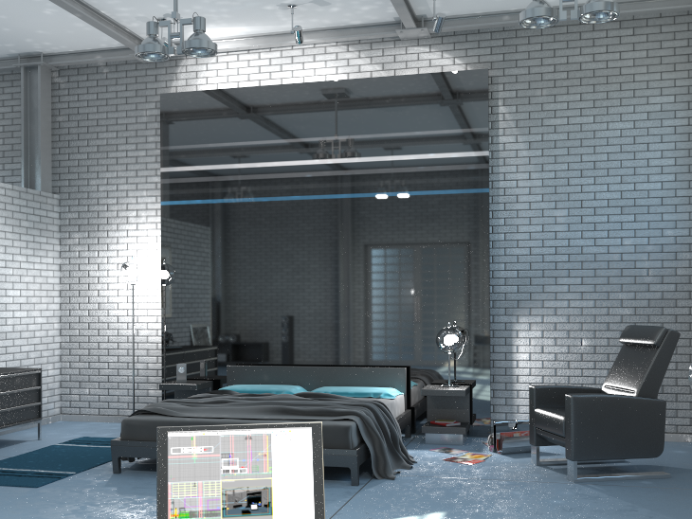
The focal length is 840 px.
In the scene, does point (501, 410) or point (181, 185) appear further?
point (181, 185)

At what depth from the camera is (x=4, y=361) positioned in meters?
8.27

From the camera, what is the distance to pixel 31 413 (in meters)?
7.79

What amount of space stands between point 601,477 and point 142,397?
5.00 meters

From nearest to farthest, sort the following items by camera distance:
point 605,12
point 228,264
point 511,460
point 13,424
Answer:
point 605,12
point 511,460
point 13,424
point 228,264

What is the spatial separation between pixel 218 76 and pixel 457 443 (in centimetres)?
450

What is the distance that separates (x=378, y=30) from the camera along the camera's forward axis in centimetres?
830

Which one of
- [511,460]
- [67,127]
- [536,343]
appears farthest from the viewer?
[67,127]

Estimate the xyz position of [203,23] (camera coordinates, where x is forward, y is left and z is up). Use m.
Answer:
(6.22, 1.04, 1.73)

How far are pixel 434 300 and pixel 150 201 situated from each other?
3265 millimetres

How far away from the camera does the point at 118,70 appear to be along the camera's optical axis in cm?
920

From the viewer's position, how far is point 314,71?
28.4ft

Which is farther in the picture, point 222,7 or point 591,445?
point 222,7

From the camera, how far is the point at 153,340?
8950mm

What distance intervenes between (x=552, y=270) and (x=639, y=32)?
2.32 meters

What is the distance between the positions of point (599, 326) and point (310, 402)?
297 centimetres

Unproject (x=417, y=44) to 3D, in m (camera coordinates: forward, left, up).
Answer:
(8.41, -0.70, 2.11)

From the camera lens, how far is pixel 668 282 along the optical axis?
7.73m

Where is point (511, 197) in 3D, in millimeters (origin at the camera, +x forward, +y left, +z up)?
(8115, -1583, 591)

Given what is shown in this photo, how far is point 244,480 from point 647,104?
6951 millimetres

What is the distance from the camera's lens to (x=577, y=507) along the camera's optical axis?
17.1 feet

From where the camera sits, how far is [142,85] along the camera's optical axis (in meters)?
9.12

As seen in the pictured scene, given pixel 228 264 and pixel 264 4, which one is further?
pixel 228 264
